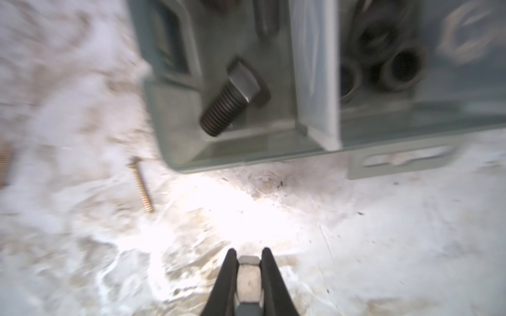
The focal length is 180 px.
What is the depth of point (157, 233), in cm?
14.3
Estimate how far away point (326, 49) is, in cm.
5.2
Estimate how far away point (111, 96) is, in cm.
11.7
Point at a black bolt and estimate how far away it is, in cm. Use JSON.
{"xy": [245, 90], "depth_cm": 8.5}
